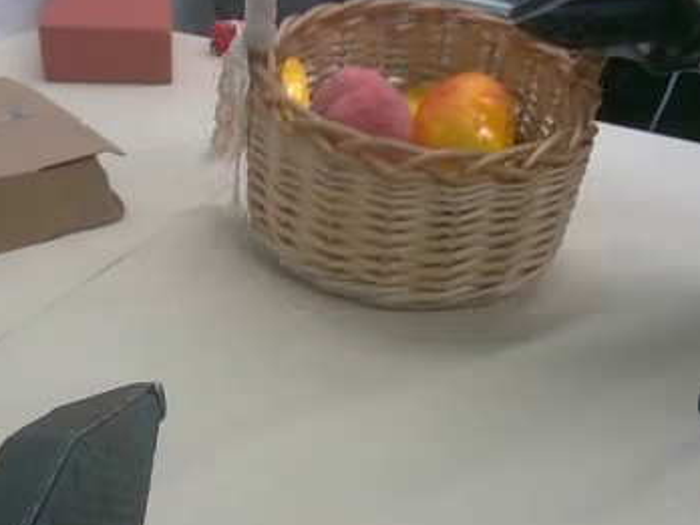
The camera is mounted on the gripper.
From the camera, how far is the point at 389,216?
385 millimeters

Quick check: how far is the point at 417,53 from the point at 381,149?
199 millimeters

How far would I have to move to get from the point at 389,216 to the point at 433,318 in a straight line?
66 millimeters

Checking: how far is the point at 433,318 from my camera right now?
417 millimeters

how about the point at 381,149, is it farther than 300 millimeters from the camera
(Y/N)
Y

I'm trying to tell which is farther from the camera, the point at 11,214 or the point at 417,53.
The point at 417,53

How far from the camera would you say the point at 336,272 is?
414 millimeters

